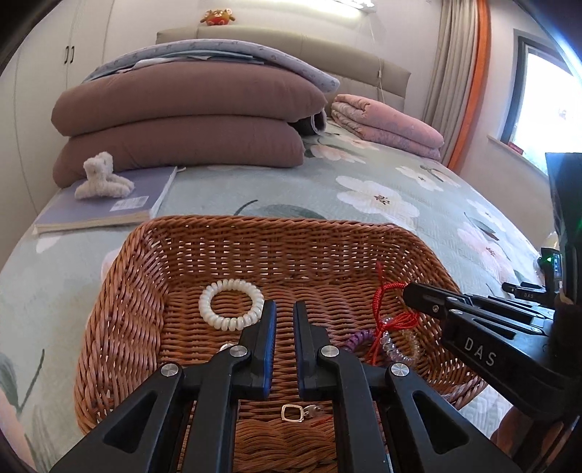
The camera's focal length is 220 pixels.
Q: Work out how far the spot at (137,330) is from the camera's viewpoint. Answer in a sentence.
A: Along the camera's viewing axis, the spot at (137,330) is 127 millimeters out.
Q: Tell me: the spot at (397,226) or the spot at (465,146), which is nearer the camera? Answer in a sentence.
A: Of the spot at (397,226) and the spot at (465,146), the lower depth value goes to the spot at (397,226).
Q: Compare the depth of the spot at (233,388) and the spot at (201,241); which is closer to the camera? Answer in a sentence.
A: Out of the spot at (233,388) and the spot at (201,241), closest to the camera is the spot at (233,388).
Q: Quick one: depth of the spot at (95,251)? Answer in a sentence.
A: The spot at (95,251) lies at roughly 210 millimeters from the camera.
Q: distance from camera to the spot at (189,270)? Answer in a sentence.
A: The depth of the spot at (189,270) is 192 millimeters.
